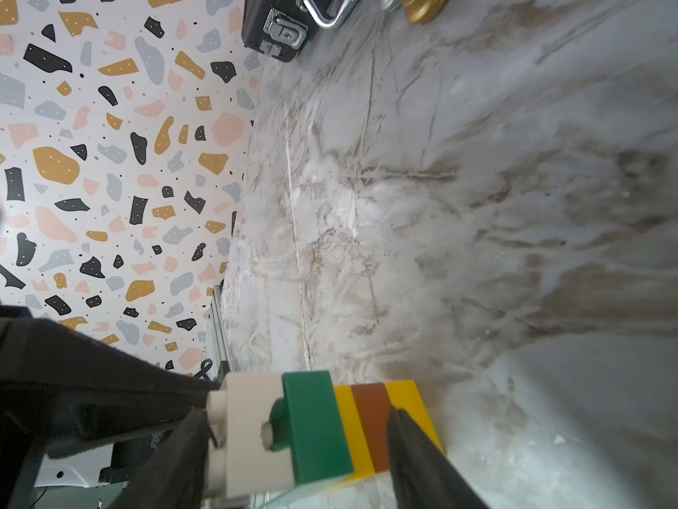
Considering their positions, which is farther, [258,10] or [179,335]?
[179,335]

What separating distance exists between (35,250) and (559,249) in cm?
72.6

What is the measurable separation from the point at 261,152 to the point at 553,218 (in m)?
0.397

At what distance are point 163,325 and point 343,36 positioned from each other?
64.1cm

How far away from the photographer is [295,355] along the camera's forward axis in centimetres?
27.0

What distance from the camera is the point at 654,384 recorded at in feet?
0.299

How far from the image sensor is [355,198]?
216 mm

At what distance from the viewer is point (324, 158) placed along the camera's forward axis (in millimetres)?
262

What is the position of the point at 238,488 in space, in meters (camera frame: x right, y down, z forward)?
(-0.027, 0.058, 0.077)

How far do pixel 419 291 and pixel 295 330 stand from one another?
149 millimetres

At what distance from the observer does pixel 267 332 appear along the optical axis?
0.336 meters

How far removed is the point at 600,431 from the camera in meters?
0.099

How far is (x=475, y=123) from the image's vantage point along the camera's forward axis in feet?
0.471

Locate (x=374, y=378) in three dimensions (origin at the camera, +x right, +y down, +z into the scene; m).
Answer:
(0.019, 0.068, 0.181)

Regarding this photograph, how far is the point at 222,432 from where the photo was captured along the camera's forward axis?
0.085 meters

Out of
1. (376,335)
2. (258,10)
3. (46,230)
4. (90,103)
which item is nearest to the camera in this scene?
(376,335)

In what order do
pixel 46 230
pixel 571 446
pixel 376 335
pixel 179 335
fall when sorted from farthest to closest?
pixel 179 335, pixel 46 230, pixel 376 335, pixel 571 446

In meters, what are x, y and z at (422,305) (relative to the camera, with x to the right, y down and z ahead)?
(0.040, 0.024, 0.157)

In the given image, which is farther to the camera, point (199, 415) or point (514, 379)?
point (514, 379)

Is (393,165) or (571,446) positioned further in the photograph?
(393,165)

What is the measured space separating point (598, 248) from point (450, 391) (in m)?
0.075

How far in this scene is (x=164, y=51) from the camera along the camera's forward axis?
467 mm

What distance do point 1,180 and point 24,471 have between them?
1.935 feet
